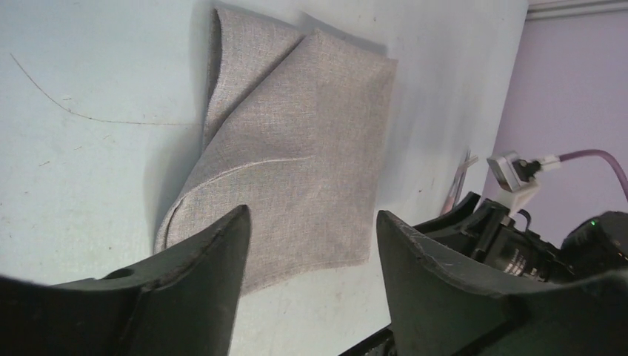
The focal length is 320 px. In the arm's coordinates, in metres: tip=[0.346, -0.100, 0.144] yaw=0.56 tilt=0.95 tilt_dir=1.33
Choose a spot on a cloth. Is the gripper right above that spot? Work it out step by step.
Cloth: pixel (295, 127)
Going straight down, the gripper lands at: (187, 169)
Gap right in the picture: about 0.105 m
Gap up in the picture: about 0.021 m
Picture right, in the arm's axes = (cos(yaw), sin(yaw)) = (cos(0.56), sin(0.56)) = (0.847, 0.531)
Picture up, in the arm's axes = (-sin(yaw), cos(yaw)) = (-0.531, 0.847)
Move = gap right * picture right + gap up * picture up = 0.105 * (0.847, 0.531) + 0.021 * (-0.531, 0.847) = (0.078, 0.074) m
Goal = tip + move = (0.346, -0.100) + (0.078, 0.074) = (0.424, -0.026) m
Distance to move = sqrt(0.078^2 + 0.074^2) = 0.108 m
Lined up (within 0.02 m)? 0.108 >= 0.02, so no
